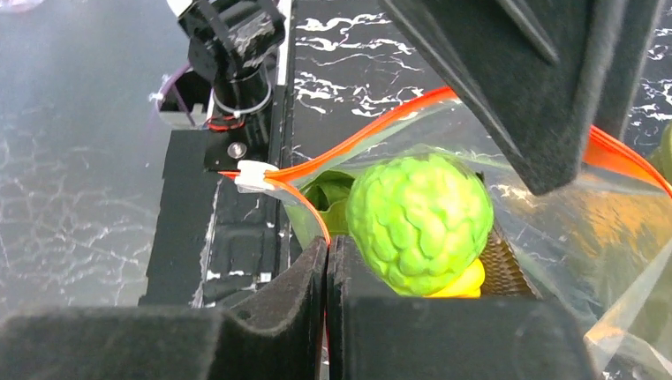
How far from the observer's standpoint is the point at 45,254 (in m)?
0.37

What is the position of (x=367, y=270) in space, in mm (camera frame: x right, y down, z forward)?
(9, 22, 104)

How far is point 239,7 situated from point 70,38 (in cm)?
31.7

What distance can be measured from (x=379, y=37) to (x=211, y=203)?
315 millimetres

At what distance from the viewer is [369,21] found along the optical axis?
0.54 meters

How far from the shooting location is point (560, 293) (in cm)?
34.9

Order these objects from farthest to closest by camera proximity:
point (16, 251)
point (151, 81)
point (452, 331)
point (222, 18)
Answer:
point (151, 81)
point (16, 251)
point (222, 18)
point (452, 331)

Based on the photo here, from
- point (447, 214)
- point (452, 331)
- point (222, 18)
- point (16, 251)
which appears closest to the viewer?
point (452, 331)

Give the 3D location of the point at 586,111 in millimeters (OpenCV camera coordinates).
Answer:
(63, -20, 93)

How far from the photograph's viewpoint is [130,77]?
48.0 centimetres

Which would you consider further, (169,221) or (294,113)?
(294,113)

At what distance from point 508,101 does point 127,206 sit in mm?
390

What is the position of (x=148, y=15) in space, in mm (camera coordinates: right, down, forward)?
(-256, -239, 535)

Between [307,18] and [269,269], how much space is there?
0.36 m

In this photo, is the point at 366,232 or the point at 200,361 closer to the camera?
the point at 200,361

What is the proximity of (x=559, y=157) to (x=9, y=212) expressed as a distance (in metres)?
0.48

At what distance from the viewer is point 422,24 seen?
0.11 metres

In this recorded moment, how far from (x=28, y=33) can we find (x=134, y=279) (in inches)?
15.22

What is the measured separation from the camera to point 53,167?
1.364 feet

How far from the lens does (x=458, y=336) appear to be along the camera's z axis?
0.03 m

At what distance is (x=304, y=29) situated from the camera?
0.53 meters

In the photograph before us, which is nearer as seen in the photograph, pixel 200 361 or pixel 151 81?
pixel 200 361

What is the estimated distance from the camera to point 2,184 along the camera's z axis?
0.41m
